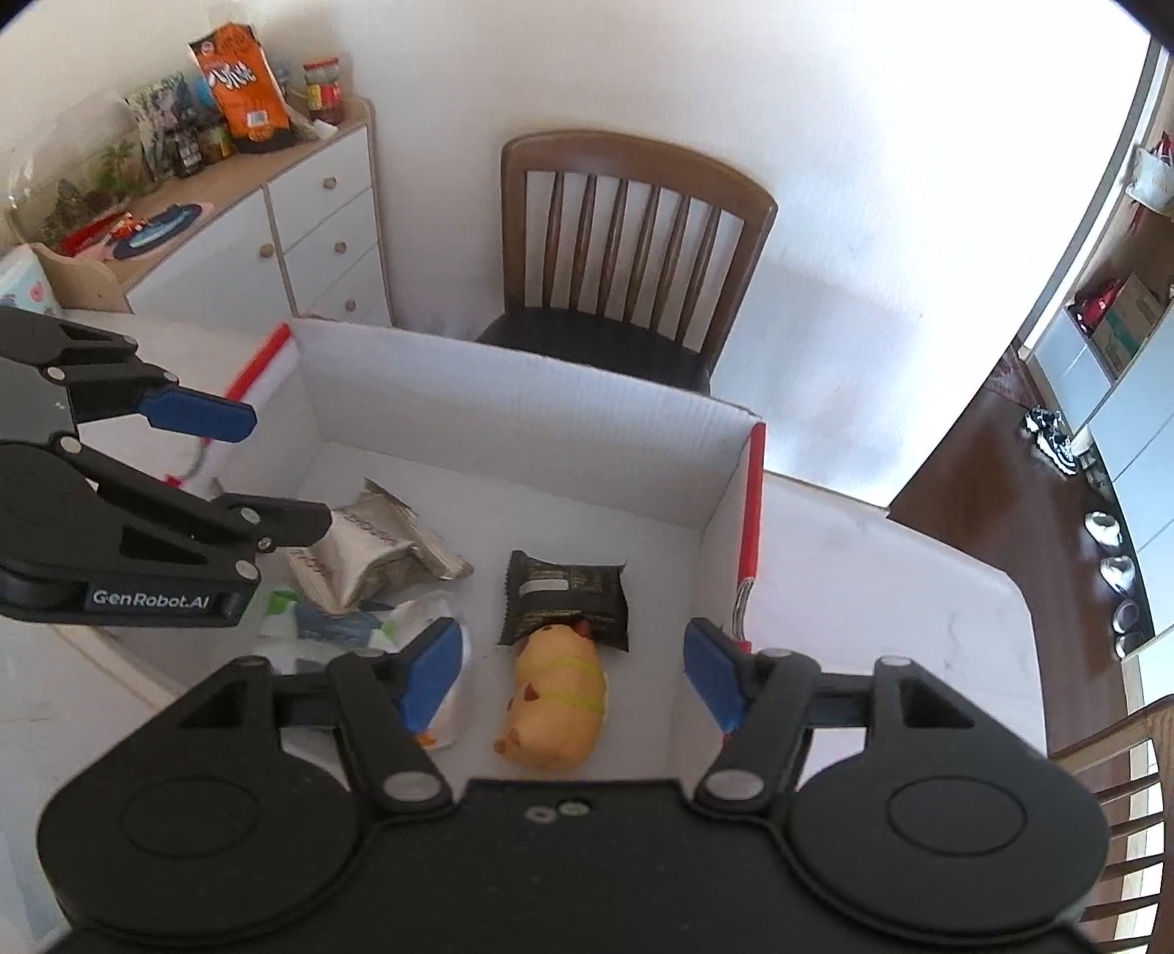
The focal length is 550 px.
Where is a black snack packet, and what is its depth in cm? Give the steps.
Location: (544, 594)
Opposite edges: (507, 597), (626, 603)
Size in pixels = √((626 - 507)² + (603 - 597)²) = 119 px
Actual size ≈ 6.5 cm
Depth = focal length · actual size / size in pixels = 550 · 6.5 / 119 = 30.0 cm
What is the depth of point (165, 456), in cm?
34.4
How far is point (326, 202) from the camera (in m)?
0.77
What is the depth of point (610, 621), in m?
0.28
